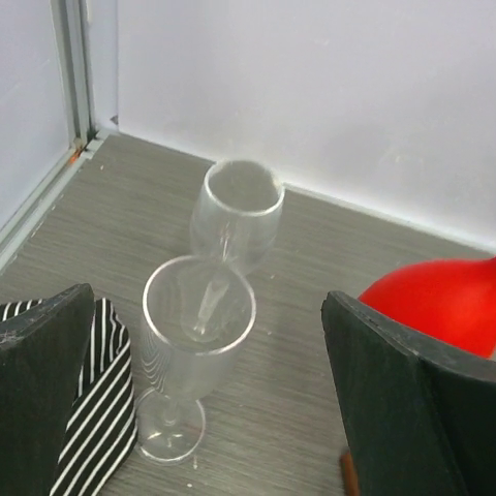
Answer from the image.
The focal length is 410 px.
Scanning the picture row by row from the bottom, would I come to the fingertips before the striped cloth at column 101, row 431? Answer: no
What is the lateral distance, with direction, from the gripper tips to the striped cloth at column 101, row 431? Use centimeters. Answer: 8.5 cm to the left
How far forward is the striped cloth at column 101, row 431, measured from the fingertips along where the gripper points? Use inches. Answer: ~0.3 in
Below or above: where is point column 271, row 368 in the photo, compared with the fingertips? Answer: below
